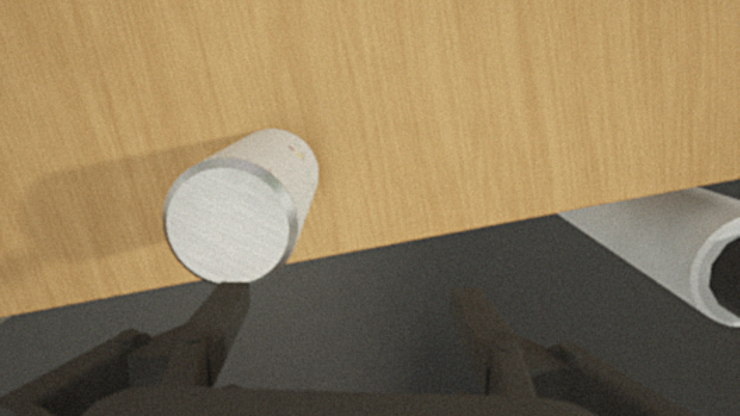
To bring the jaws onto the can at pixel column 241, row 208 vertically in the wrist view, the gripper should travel 0.8 cm up.
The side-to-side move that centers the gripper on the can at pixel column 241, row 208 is 5.1 cm left.
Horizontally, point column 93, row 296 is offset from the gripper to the left.
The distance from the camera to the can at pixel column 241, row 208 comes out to 20.2 cm.
